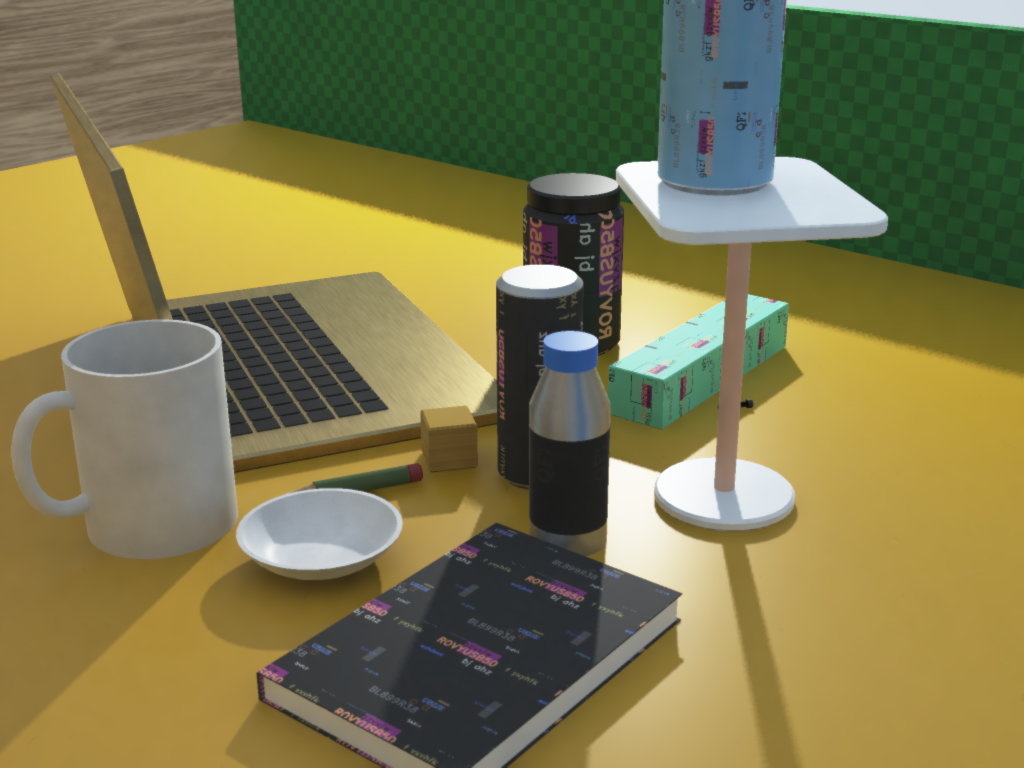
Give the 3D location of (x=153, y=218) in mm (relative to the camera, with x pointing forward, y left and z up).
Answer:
(1407, 377, 174)

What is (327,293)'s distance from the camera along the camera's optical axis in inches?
45.25

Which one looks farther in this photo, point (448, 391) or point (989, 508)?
point (448, 391)

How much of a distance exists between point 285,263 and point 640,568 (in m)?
0.625

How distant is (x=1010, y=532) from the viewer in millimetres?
789

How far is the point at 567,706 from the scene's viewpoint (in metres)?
0.632

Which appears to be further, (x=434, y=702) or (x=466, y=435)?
(x=466, y=435)

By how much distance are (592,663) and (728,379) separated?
222 mm

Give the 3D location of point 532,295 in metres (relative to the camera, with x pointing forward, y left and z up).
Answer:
(0.786, -0.012, 0.052)

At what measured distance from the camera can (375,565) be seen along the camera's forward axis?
75.8 centimetres

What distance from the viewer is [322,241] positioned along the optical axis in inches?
52.31

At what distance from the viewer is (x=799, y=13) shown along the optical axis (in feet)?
4.105

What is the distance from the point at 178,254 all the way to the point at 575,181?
457mm

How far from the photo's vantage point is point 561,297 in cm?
78.9

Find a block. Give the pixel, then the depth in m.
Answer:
[449, 438], 0.856 m

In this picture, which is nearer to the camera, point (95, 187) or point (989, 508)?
point (989, 508)

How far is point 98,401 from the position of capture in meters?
0.730

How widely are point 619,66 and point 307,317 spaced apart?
1.658 feet

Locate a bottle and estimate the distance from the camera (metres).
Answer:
(569, 446), 0.736 metres
